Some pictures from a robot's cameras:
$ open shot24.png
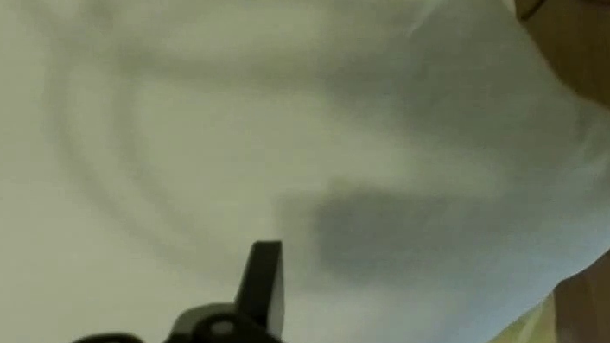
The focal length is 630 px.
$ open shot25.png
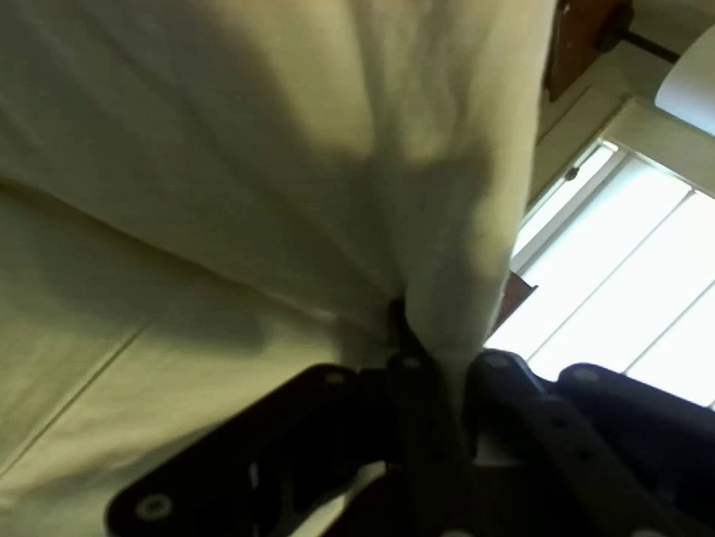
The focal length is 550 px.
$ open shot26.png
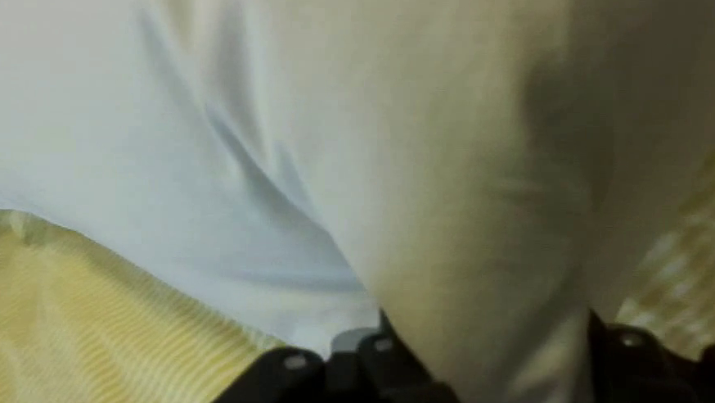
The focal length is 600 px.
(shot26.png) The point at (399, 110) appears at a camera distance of 120 mm.
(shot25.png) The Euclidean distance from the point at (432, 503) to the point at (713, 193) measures 2179 mm.
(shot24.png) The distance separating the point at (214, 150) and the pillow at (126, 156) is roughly 43 mm.
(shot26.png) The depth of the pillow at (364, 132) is 124 mm.
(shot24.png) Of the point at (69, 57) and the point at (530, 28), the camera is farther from the point at (530, 28).
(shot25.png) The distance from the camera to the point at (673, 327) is 1925 mm.
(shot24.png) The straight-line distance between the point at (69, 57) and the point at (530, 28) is 1135 mm.
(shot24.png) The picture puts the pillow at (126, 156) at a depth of 316 mm.
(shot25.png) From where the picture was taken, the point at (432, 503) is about 76 mm away.
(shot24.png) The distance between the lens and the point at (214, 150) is 313 mm.
